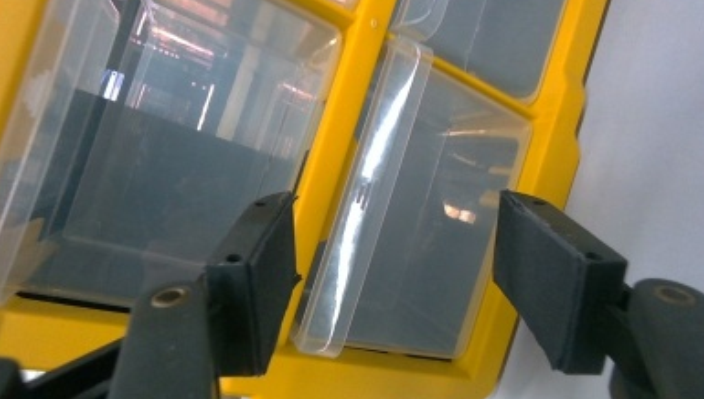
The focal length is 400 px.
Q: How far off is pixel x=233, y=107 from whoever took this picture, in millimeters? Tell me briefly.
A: Pixel x=233, y=107 sits about 138 mm away.
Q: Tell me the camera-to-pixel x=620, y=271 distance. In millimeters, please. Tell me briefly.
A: Maybe 68 mm.
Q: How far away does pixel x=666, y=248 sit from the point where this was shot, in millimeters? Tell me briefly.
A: The camera is 136 mm from pixel x=666, y=248.
